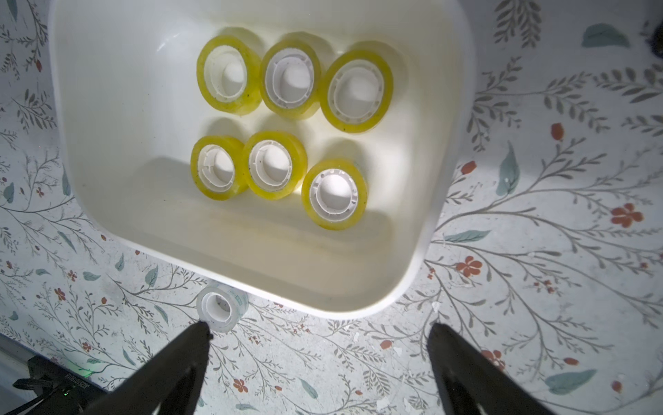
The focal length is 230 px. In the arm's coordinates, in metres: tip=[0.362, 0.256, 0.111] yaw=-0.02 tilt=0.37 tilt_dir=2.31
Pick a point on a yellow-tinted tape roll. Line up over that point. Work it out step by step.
Yellow-tinted tape roll: at (224, 49)
Spot straight below the gripper: (355, 245)
Gap right in the picture ≈ -0.097 m
Gap up in the picture ≈ 0.137 m
Picture right, in the arm's axes = (cos(yaw), sin(yaw)) = (cos(-0.02), sin(-0.02)) = (1.000, -0.020)
Picture up, in the arm's axes = (-sin(yaw), cos(yaw)) = (0.020, 1.000)
Move = gap right × picture right + gap up × picture up = -0.097 × (1.000, -0.020) + 0.137 × (0.020, 1.000) = (-0.094, 0.139) m
Target = tip + move = (0.362, 0.256) + (-0.094, 0.139) = (0.268, 0.395) m
Length of the move = √((-0.094)² + 0.139²) = 0.168 m
Lined up already (within 0.02 m)? 0.168 ≥ 0.02, so no
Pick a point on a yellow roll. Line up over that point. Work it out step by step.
Yellow roll: at (335, 191)
Spot straight below the gripper: (355, 245)
Gap right in the picture ≈ -0.017 m
Gap up in the picture ≈ 0.042 m
Picture right, in the arm's axes = (cos(yaw), sin(yaw)) = (cos(-0.02), sin(-0.02)) = (1.000, -0.020)
Picture up, in the arm's axes = (-sin(yaw), cos(yaw)) = (0.020, 1.000)
Move = gap right × picture right + gap up × picture up = -0.017 × (1.000, -0.020) + 0.042 × (0.020, 1.000) = (-0.016, 0.042) m
Target = tip + move = (0.362, 0.256) + (-0.016, 0.042) = (0.346, 0.298) m
Length of the move = √((-0.016)² + 0.042²) = 0.045 m
Lined up already (within 0.02 m)? 0.045 ≥ 0.02, so no
